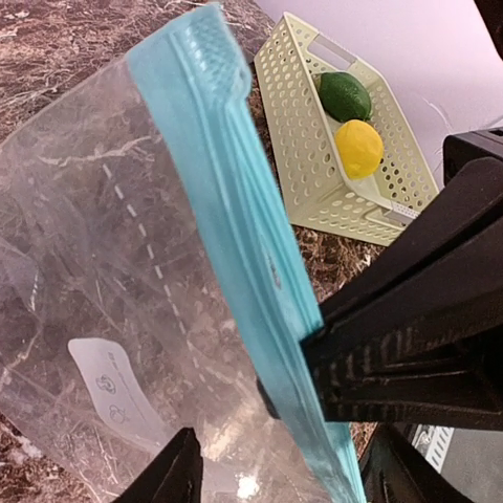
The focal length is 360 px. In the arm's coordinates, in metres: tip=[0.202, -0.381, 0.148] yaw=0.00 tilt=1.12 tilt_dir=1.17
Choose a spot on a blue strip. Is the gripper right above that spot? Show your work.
Blue strip: at (191, 73)
Where the gripper would land: (287, 443)
Offset right in the image ≈ -0.062 m
Offset up in the image ≈ 0.041 m
Image right, in the arm's axes = (cos(yaw), sin(yaw)) = (cos(0.00), sin(0.00)) = (1.000, 0.000)
Image up, in the arm's axes = (-sin(yaw), cos(yaw)) = (0.000, 1.000)
Move = offset right × image right + offset up × image up = -0.062 × (1.000, 0.000) + 0.041 × (0.000, 1.000) = (-0.062, 0.041) m
New position = tip + move = (0.202, -0.381) + (-0.062, 0.041) = (0.140, -0.340) m
Length of the move = √((-0.062)² + 0.041²) = 0.074 m
Lined up (within 0.02 m)? 0.074 ≥ 0.02, so no
